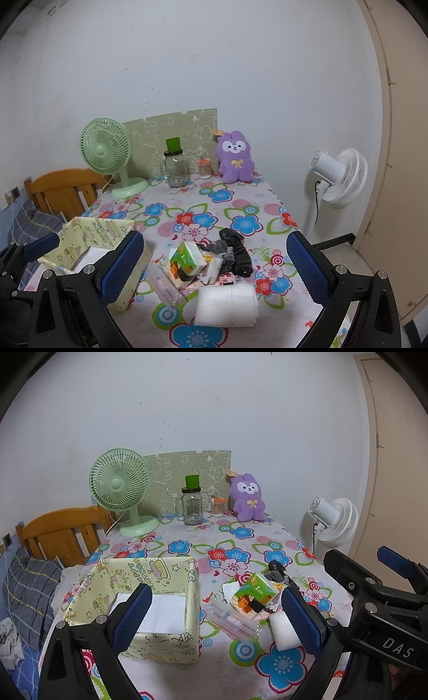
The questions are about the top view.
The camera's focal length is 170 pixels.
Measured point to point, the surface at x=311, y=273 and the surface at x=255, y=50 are eighty-one centimetres apart.
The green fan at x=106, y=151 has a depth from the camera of fifty centimetres.
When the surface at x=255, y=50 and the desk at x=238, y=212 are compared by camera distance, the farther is the surface at x=255, y=50.
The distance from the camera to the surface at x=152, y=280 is twenty-four centimetres.
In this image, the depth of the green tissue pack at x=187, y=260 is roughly twenty-four centimetres.
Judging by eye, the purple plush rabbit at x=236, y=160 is sixty-four centimetres from the camera.
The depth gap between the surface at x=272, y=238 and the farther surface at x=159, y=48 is twenty-three centimetres.
